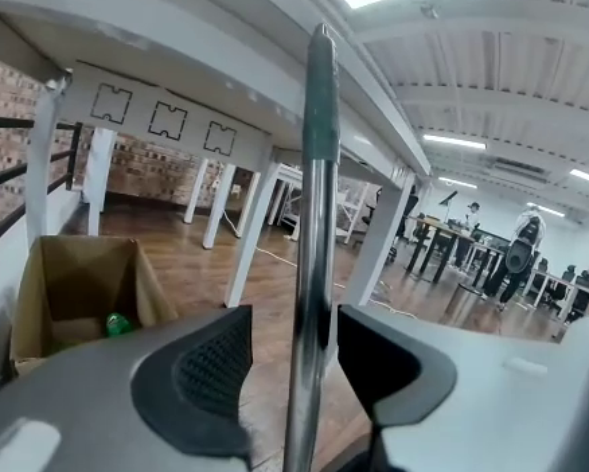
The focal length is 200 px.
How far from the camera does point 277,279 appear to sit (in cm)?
129.6

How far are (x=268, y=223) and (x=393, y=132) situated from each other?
2447 mm

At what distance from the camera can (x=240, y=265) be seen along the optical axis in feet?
2.599

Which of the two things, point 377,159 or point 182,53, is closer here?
point 182,53

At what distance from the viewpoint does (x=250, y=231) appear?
76.4cm

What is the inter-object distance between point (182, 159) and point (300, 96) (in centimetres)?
185.3

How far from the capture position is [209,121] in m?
0.398

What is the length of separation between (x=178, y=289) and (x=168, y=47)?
3.078 ft

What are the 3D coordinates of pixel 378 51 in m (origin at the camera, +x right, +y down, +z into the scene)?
(1.245, -2.639, 2.127)

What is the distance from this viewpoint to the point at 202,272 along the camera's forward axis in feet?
3.408

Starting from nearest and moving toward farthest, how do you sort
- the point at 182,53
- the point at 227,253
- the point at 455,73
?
the point at 182,53 < the point at 227,253 < the point at 455,73

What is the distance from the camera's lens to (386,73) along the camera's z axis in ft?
8.514

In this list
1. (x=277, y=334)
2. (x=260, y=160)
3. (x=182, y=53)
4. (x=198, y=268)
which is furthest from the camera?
(x=198, y=268)

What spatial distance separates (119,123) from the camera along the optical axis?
0.288 m

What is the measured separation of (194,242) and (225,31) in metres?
1.402

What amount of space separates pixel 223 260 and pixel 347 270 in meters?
1.225

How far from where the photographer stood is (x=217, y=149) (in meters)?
0.444

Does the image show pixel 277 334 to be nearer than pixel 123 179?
Yes

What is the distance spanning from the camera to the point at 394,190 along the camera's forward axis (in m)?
0.382

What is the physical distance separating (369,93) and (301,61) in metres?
0.073

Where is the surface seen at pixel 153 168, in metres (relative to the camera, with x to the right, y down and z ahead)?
(-1.204, -0.555, 1.461)

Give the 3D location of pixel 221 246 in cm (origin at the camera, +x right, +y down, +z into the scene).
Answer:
(-53.5, 8.4, 143.5)

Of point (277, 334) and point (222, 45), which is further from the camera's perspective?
point (277, 334)
